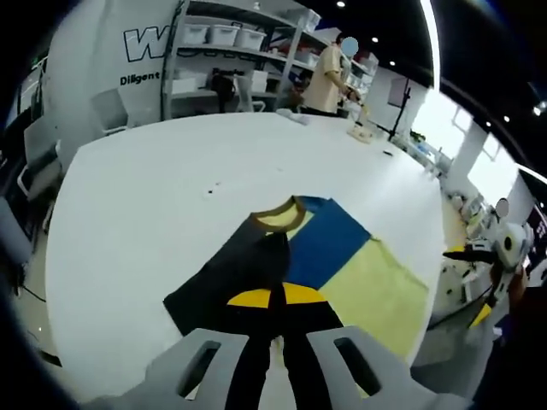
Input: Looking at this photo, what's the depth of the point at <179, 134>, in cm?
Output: 58.8 cm
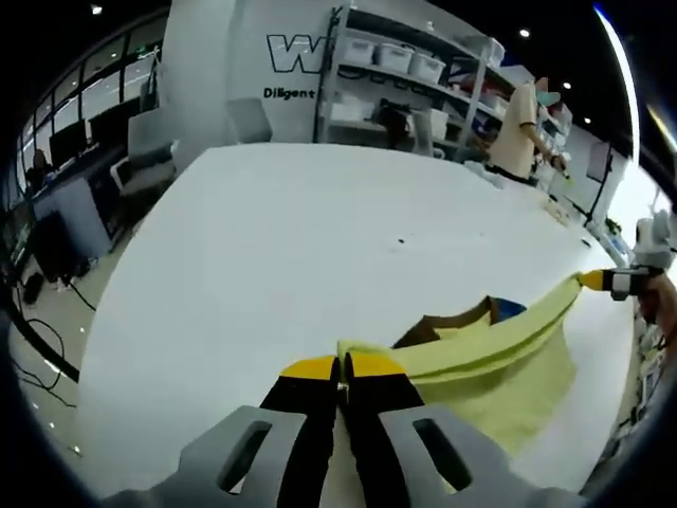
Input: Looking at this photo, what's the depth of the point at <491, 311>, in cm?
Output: 25.8 cm
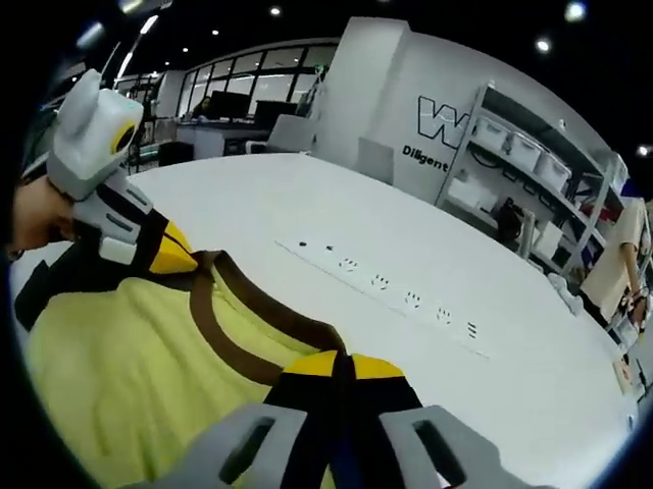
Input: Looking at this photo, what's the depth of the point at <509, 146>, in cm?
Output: 119.5 cm
